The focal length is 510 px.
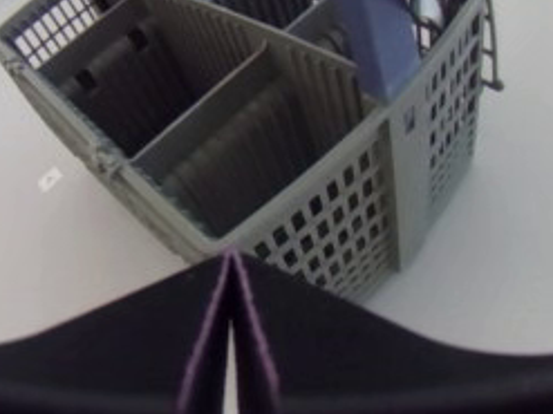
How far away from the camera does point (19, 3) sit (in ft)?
1.76

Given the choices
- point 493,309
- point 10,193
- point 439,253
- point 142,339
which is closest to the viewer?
point 142,339

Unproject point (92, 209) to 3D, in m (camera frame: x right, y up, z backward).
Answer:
(-0.117, -0.003, -0.312)

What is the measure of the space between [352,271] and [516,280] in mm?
89

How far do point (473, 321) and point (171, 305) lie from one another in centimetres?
18.3

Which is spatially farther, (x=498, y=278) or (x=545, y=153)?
(x=545, y=153)

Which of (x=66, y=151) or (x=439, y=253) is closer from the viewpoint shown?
(x=439, y=253)

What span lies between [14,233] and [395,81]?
0.923 ft

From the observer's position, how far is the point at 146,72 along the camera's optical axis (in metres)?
0.25

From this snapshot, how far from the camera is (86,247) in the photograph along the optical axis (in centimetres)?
29.7

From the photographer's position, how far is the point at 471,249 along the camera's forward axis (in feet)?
0.78

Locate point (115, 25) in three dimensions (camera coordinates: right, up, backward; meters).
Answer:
(-0.080, 0.090, -0.232)

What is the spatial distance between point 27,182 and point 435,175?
28.5 cm

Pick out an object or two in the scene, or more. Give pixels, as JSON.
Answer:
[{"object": "basket", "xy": [276, 139]}]

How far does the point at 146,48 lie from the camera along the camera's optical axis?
0.815 ft

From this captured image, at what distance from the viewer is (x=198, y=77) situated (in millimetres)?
251

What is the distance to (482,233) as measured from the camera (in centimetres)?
24.0

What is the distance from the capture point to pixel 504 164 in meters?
0.26
